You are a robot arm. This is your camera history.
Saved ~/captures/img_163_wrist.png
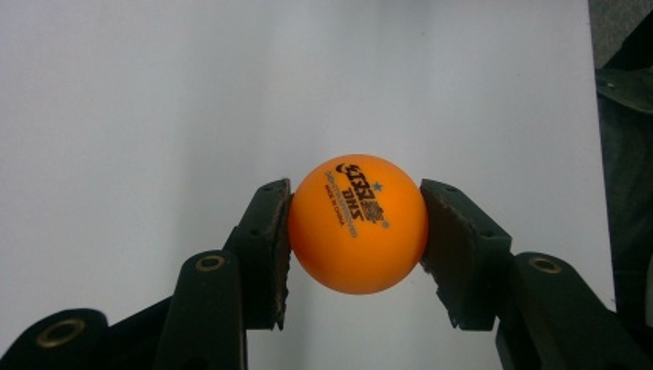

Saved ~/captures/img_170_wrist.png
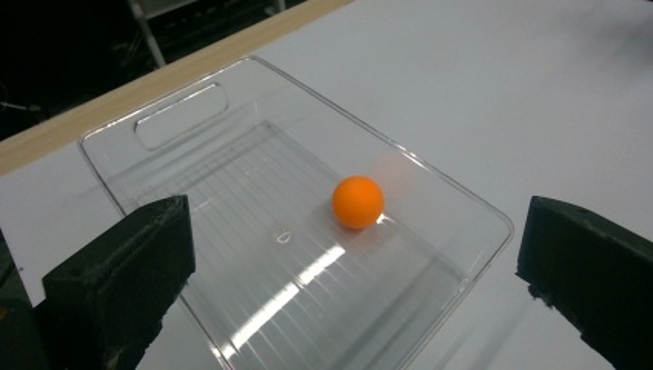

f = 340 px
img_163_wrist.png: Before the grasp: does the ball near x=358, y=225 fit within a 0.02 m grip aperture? Nope
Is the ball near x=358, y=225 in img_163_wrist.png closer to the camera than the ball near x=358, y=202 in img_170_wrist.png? Yep
